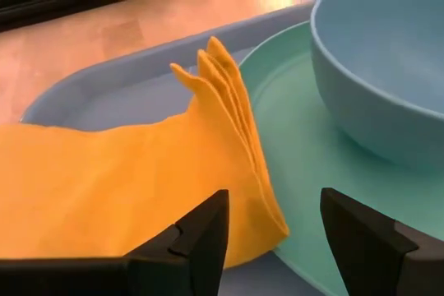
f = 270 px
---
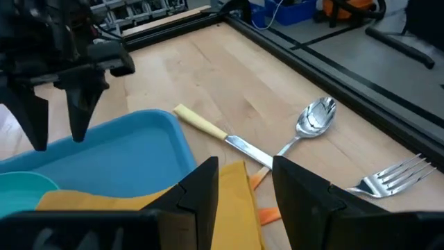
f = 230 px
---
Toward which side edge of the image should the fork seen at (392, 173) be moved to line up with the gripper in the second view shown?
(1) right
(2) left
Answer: (2) left
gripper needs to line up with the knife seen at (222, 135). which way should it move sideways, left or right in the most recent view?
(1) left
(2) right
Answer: (1) left
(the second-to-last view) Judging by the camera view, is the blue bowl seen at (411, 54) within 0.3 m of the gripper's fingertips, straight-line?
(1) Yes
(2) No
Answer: (1) Yes
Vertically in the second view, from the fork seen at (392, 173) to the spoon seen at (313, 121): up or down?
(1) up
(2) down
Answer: (1) up
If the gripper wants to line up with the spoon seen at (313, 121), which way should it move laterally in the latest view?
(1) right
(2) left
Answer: (1) right
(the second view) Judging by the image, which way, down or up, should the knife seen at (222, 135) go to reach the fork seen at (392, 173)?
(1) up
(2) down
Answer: (2) down
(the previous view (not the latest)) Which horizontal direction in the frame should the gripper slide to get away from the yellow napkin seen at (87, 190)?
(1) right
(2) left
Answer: (1) right
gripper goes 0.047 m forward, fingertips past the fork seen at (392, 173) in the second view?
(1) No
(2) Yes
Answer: (1) No
